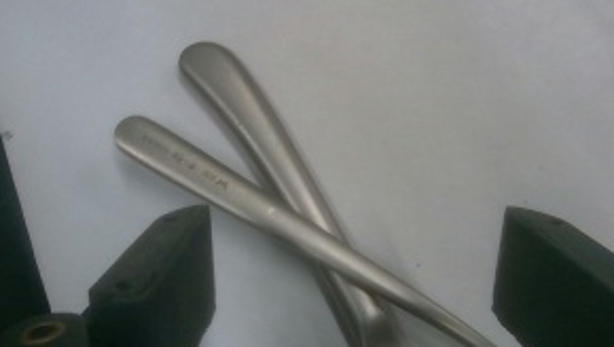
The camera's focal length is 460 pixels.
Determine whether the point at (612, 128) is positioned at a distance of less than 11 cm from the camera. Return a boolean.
false
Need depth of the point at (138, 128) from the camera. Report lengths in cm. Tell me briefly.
Close to 14.9 cm.
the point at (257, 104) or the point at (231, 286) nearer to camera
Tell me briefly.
The point at (231, 286) sits closer.
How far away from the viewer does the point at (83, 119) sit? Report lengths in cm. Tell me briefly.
Approximately 15.4 cm.
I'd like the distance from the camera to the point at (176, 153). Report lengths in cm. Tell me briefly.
Around 14.5 cm.
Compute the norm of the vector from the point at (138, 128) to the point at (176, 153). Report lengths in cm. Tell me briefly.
Close to 1.6 cm.
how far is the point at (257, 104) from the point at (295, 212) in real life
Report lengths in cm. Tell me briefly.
About 4.3 cm apart.
